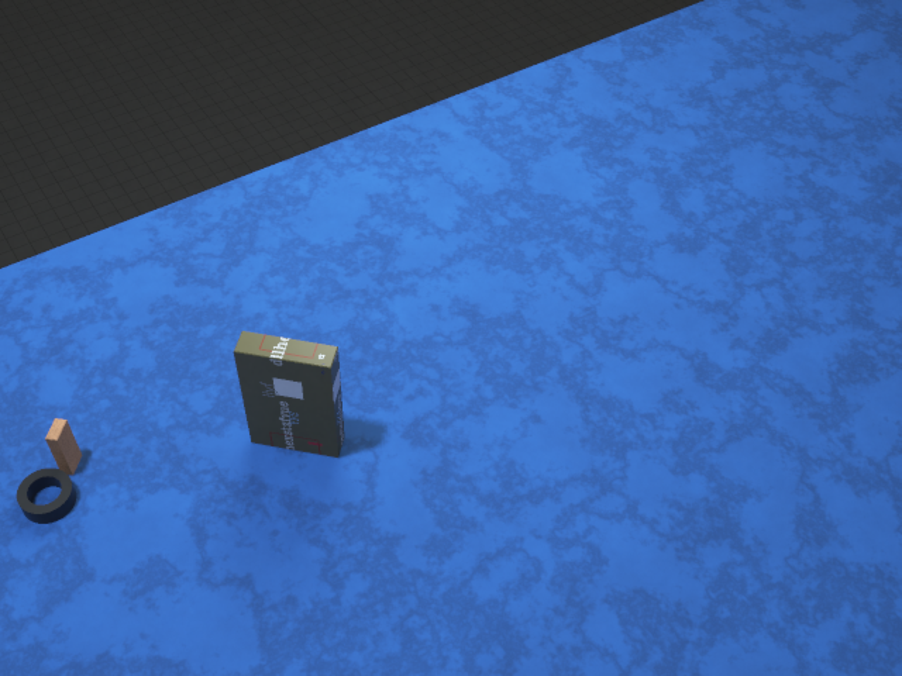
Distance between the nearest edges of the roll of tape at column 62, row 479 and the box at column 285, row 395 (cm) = 17.4
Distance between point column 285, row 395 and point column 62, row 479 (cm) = 23.4
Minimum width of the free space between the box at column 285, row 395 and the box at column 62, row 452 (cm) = 16.8
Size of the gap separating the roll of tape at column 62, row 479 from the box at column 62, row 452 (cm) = 0.5
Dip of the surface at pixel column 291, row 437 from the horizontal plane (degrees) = 90
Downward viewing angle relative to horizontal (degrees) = 50
